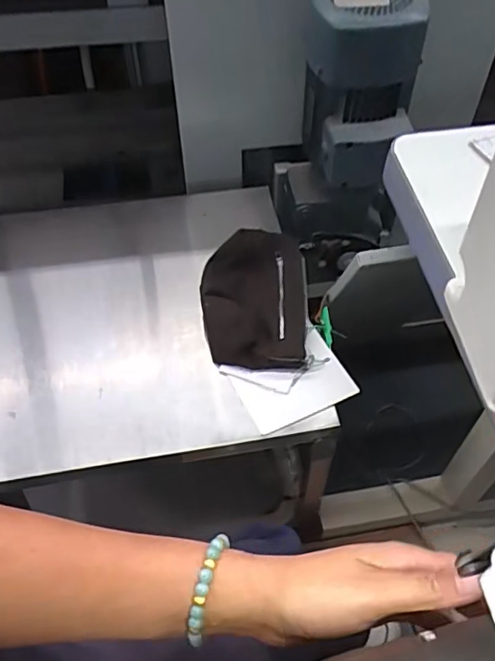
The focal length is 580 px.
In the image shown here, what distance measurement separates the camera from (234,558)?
315mm

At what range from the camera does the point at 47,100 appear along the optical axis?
1434 millimetres

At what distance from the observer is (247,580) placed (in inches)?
11.76

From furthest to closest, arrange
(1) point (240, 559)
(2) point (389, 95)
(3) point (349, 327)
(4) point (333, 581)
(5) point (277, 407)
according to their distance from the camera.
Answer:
(3) point (349, 327), (2) point (389, 95), (5) point (277, 407), (1) point (240, 559), (4) point (333, 581)

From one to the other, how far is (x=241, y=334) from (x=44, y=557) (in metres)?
0.466

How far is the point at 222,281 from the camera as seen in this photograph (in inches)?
30.87

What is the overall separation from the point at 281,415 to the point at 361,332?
0.420 meters

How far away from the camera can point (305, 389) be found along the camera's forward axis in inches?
28.31

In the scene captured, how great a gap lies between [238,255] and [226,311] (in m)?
0.086

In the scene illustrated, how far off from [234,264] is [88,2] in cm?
42.7

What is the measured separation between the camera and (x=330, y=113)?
81.1 centimetres

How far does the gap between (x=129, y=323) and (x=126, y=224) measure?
8.22 inches

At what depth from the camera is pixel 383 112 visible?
803 mm

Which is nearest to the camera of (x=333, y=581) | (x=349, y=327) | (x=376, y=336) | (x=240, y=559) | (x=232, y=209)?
(x=333, y=581)

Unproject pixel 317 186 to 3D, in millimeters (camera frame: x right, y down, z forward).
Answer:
(108, -222, 914)

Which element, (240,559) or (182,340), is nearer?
(240,559)

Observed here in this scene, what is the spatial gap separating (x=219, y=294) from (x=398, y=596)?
1.773 ft

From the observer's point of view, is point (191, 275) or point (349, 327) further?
point (349, 327)

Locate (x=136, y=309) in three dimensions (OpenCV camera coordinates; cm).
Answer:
(-15.5, -2.8, 81.6)

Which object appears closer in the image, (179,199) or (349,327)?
(179,199)

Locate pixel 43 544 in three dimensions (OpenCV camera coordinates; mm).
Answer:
(-113, 119, 317)

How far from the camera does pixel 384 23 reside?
0.751m

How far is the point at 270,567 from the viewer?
0.307 metres
